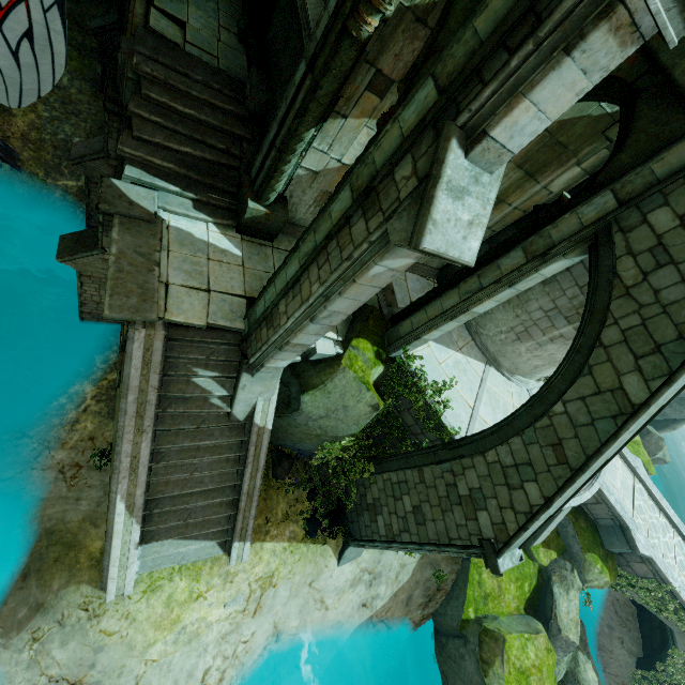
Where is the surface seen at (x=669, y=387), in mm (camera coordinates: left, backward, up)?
(-4512, -4727, -628)

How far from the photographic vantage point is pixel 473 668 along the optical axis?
34.5 feet

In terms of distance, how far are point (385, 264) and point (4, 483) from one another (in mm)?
10491

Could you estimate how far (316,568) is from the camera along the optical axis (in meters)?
10.2

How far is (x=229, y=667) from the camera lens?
8883mm

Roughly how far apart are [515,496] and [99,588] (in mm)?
8729

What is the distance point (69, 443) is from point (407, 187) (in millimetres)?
10292

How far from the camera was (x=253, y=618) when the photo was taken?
9258 millimetres

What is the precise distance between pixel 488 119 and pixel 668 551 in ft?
65.9

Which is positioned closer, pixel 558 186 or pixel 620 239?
pixel 620 239

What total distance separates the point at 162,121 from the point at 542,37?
7.76 meters

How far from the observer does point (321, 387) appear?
894 cm

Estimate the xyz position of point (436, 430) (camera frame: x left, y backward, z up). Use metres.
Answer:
(-2.64, -9.66, -2.49)

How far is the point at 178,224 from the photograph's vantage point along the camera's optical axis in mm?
7570

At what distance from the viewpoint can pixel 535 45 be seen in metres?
2.65

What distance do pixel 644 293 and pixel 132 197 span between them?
30.2 ft

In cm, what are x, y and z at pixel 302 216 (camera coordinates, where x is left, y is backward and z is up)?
(107, -914, 336)

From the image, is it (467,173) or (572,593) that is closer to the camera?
(467,173)

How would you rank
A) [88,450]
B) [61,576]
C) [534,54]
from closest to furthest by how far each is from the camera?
1. [534,54]
2. [61,576]
3. [88,450]

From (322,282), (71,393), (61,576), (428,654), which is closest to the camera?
(322,282)

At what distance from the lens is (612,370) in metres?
5.29

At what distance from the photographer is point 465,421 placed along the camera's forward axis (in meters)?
10.4
